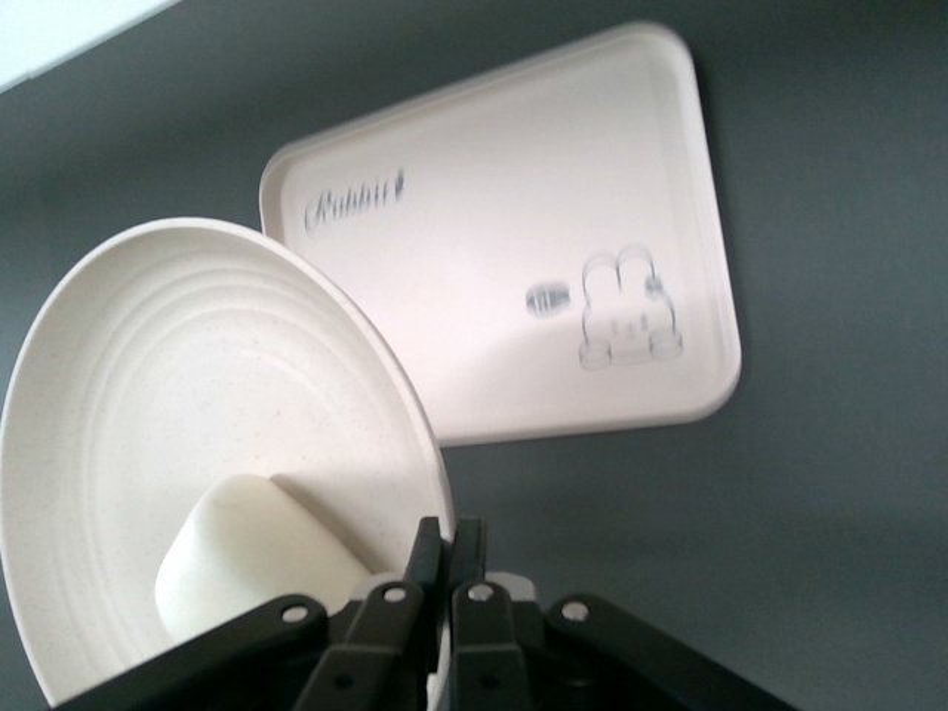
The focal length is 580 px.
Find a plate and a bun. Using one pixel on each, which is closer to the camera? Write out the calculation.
Plate: at (194, 371), depth ≈ 19.5 cm
Bun: at (245, 571), depth ≈ 16.1 cm
Compare the depths: 16.1 < 19.5
Closer to the camera: bun
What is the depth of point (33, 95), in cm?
51.8
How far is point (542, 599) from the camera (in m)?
0.36
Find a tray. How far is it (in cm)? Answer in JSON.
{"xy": [519, 267], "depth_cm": 35.3}
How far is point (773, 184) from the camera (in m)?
0.30
